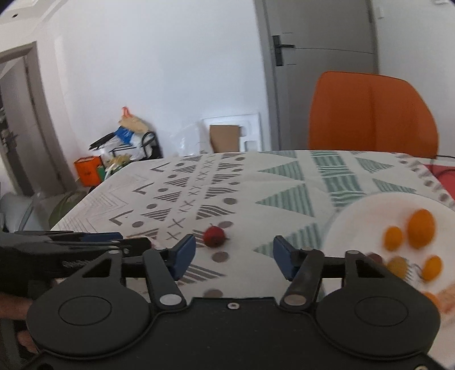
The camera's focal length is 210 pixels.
**If the orange at (394, 238) is tapped gently on its left side as the camera sees it, so it shifts a bit, are the red fruit at (213, 235) and the orange at (394, 238) further apart or closer together afterwards?**
further apart

**Assuming the lens faces south, is the orange at (394, 238) east or west of the red fruit at (213, 235)?**
west

